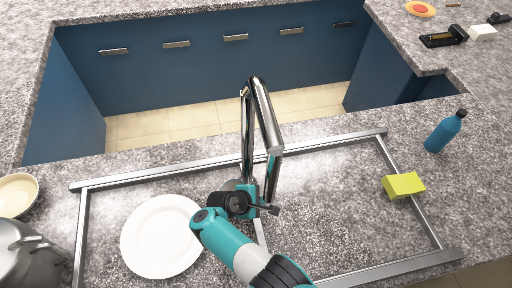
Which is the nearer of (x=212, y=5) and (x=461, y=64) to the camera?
(x=461, y=64)

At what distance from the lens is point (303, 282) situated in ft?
1.696

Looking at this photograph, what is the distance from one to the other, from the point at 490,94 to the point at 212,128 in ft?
5.813

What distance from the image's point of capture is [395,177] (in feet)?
3.549

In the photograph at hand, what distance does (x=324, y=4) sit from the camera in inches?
81.35

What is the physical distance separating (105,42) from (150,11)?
404 millimetres

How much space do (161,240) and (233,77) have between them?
1.672 metres

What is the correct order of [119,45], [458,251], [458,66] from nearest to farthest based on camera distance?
[458,251], [458,66], [119,45]

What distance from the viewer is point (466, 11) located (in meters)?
1.843

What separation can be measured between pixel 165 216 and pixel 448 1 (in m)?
2.116

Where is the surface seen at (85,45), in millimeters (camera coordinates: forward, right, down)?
(1907, -1088, -628)

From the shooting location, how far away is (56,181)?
109.5cm

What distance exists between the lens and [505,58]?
158.7cm

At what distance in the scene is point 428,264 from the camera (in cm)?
92.9

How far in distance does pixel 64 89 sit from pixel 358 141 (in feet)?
5.429

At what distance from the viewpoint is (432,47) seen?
1.607 m

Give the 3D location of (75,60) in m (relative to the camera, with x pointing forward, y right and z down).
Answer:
(1.974, -1.192, -0.552)

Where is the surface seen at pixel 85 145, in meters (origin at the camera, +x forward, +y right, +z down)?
(1.906, -1.087, 0.010)

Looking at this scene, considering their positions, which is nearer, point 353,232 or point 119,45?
point 353,232

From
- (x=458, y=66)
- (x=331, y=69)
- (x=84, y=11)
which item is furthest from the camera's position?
(x=331, y=69)

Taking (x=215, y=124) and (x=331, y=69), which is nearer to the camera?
(x=215, y=124)

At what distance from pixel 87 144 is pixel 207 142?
1.153m

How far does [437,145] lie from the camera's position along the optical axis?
46.16 inches
